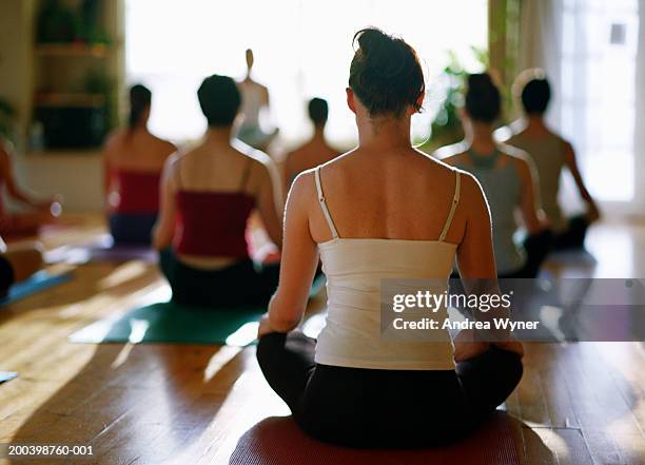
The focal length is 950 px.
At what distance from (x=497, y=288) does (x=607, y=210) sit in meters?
5.67

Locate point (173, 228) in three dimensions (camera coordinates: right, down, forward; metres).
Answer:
(-0.58, -0.02, 3.67)

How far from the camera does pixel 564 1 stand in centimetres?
730

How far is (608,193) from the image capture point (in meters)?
7.35

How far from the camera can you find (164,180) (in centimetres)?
360

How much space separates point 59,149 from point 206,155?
462cm

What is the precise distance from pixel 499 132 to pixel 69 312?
3.73 meters

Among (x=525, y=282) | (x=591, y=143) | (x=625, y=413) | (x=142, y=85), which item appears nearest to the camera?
(x=625, y=413)

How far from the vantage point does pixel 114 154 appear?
5.20 meters

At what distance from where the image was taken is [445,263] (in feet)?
6.37

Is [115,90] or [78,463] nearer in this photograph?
[78,463]

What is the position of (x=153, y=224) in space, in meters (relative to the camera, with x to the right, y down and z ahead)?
(-0.94, -0.05, 5.28)

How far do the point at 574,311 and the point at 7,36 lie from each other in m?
5.60

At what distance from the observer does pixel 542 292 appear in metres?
3.77

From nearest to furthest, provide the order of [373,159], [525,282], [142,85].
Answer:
[373,159] < [525,282] < [142,85]

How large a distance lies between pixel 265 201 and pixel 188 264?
0.39 m

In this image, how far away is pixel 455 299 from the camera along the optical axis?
286cm

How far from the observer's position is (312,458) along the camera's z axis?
1946 millimetres

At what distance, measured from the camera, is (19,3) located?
745 centimetres

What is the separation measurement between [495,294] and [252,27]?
20.2 feet

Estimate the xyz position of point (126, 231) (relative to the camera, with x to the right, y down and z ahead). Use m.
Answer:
(-1.10, -0.01, 5.33)

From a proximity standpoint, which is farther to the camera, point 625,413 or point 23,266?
point 23,266

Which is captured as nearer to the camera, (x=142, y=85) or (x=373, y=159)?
(x=373, y=159)
